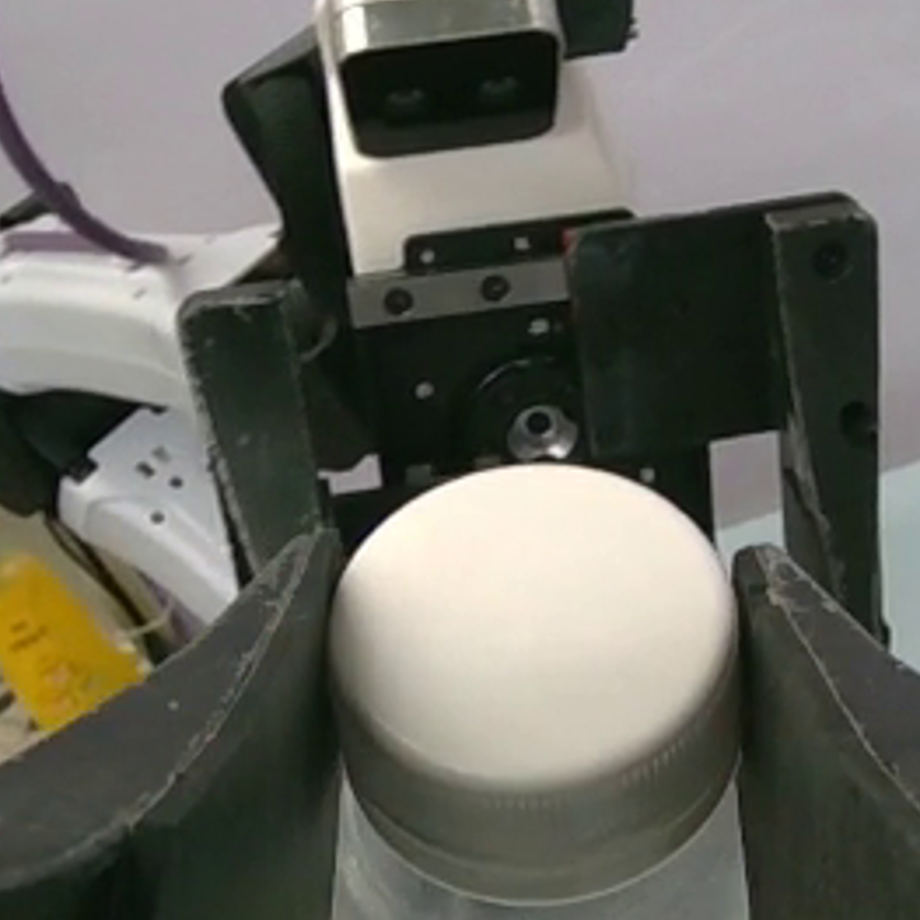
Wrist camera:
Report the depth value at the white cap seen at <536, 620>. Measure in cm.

Approximately 13.1 cm.

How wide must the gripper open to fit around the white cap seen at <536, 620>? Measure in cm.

Approximately 3.6 cm.

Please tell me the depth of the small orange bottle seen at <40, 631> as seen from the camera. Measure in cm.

79.5 cm or so.

